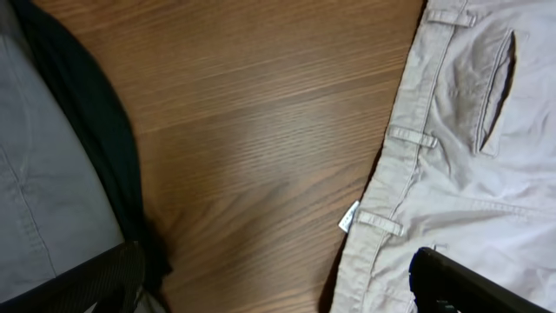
Q: What distance lies between the black garment seen at (95, 130) and the tips of the gripper? No need to be exact. Write numbers in words.
A: Two hundred fifty-four millimetres.
